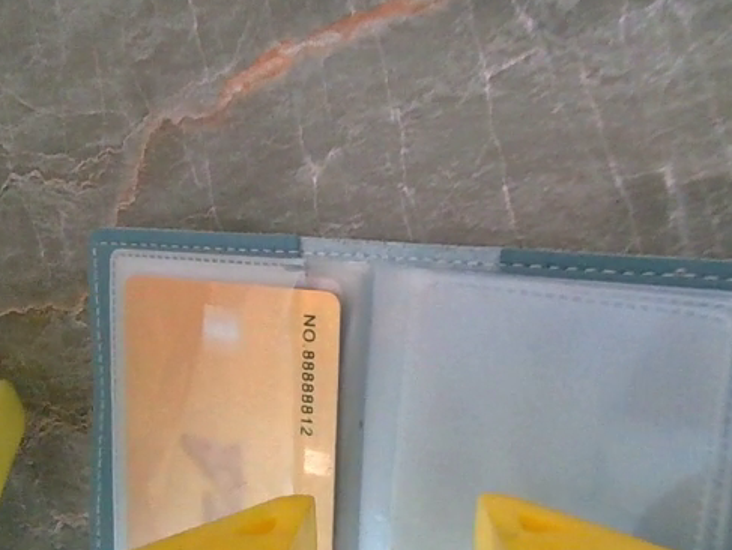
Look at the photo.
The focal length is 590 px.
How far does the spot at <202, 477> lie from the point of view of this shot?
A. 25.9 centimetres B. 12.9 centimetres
B
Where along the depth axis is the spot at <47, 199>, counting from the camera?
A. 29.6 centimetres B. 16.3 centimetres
B
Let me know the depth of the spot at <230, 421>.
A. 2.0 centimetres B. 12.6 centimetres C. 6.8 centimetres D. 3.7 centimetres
B
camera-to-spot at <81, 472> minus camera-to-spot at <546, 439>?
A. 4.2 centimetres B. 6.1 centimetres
B
